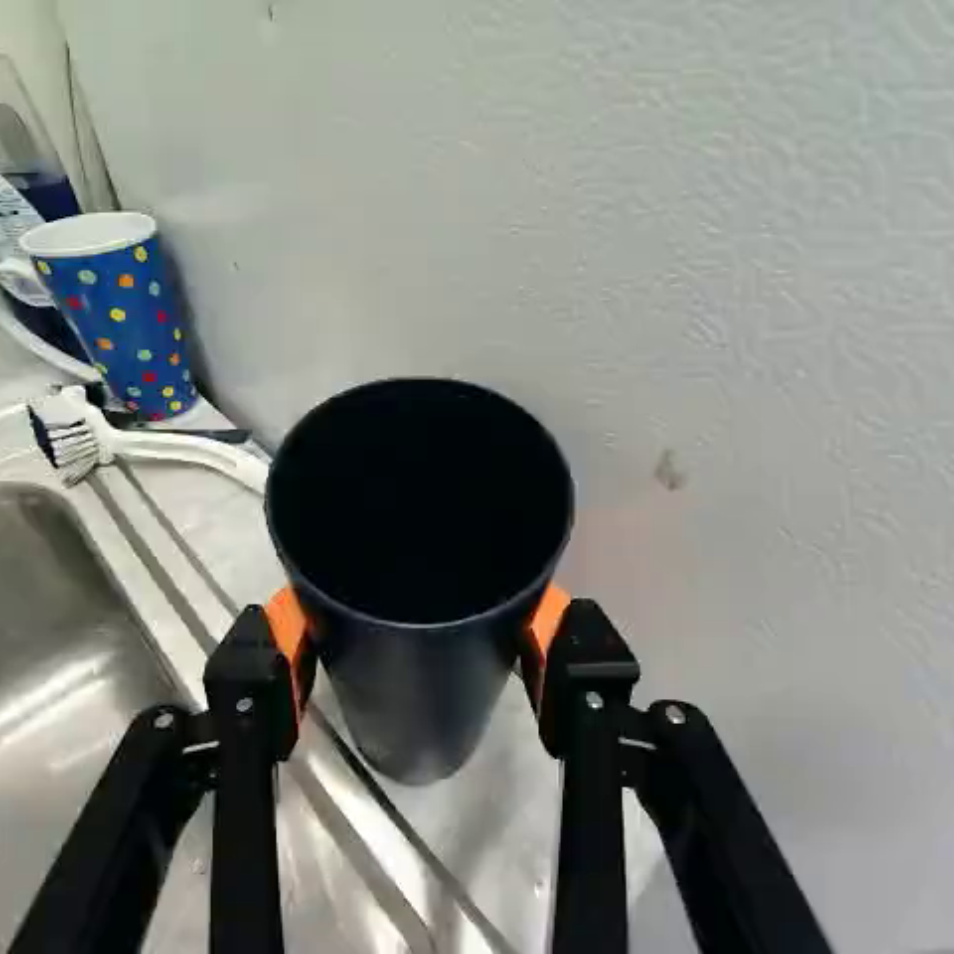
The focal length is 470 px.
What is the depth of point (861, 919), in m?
0.165
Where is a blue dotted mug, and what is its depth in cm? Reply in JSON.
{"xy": [98, 263], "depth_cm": 31.1}
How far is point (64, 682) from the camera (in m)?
0.438
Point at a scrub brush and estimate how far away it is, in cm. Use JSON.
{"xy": [80, 442], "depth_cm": 34.0}
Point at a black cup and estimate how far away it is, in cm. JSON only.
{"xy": [420, 491], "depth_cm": 15.6}
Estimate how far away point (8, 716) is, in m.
0.417
